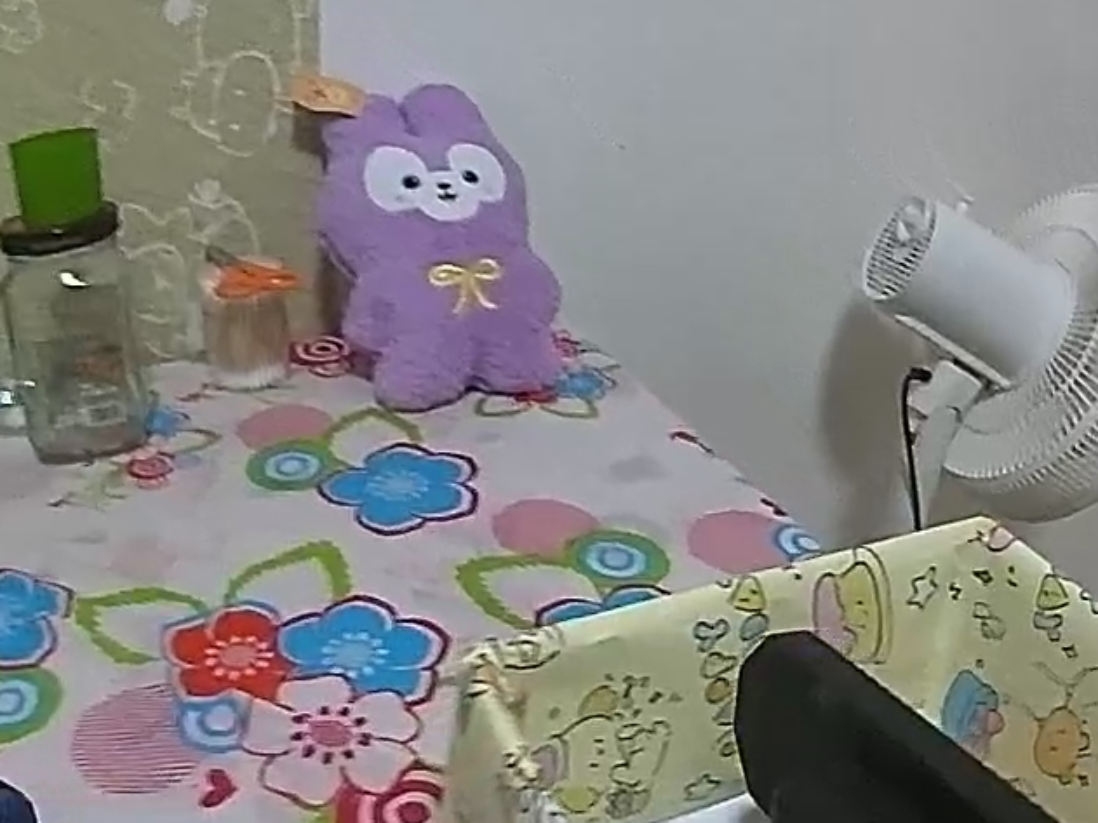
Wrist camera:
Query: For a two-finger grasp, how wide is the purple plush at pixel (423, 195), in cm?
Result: roughly 11.6 centimetres
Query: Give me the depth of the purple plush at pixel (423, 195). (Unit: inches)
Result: roughly 25.1 inches
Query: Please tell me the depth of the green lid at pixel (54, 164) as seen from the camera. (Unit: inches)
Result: roughly 20.7 inches
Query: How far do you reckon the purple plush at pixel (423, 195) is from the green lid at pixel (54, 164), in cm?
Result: roughly 22.3 centimetres
